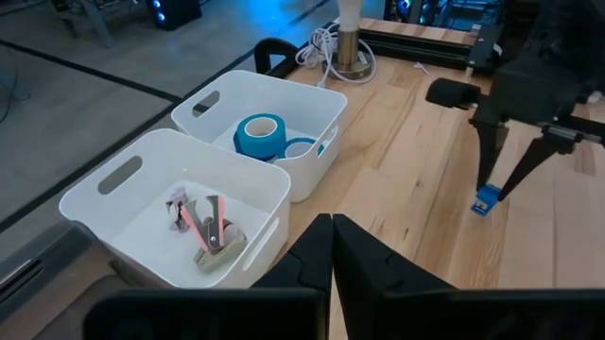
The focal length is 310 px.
What's the z-distance of the white tape bin at (116, 203) from the camera (m)? Answer in a sentence.
The depth of the white tape bin at (116, 203) is 0.34m.
what length is the white tape bin at (116, 203)
Use m. Answer in a sentence.
The longest visible dimension of the white tape bin at (116, 203) is 0.21m.
